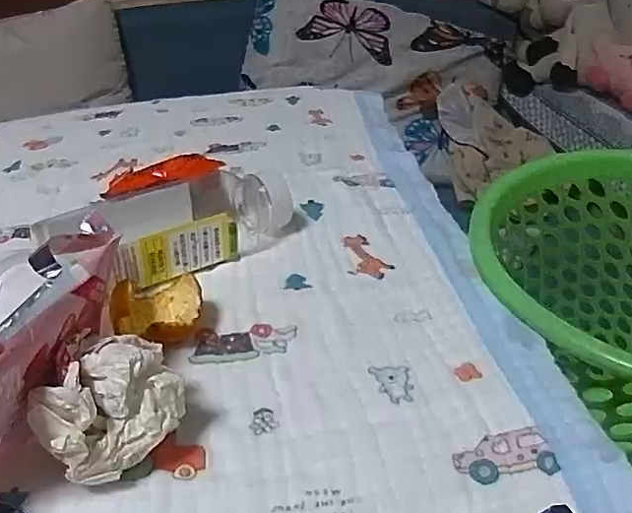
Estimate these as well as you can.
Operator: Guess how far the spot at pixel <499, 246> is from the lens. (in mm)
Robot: 405 millimetres.
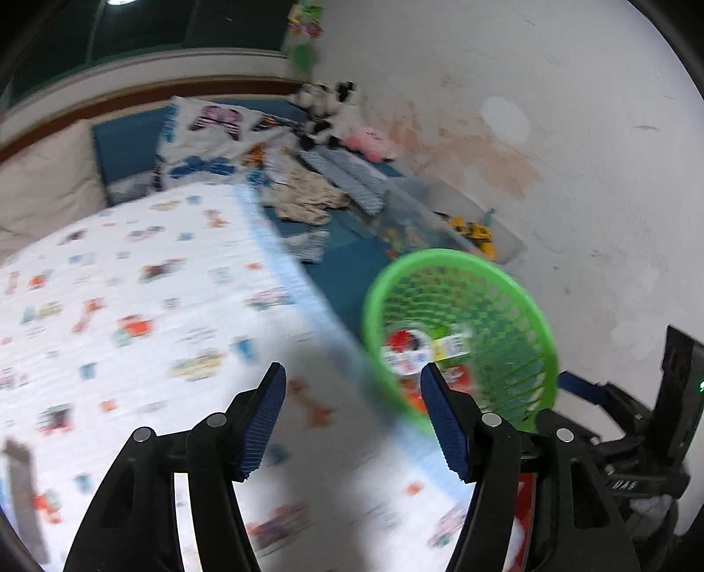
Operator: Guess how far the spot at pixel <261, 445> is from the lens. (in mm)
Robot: 78 millimetres.
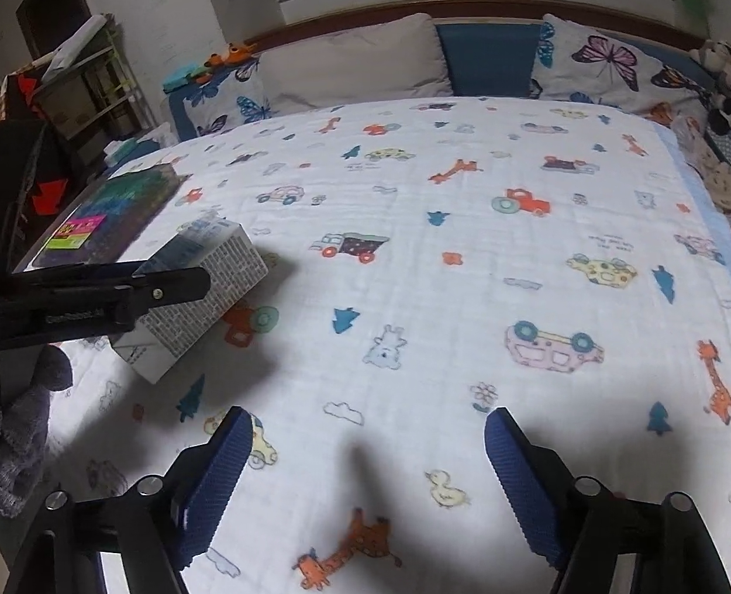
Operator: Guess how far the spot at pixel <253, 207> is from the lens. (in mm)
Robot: 327 millimetres.
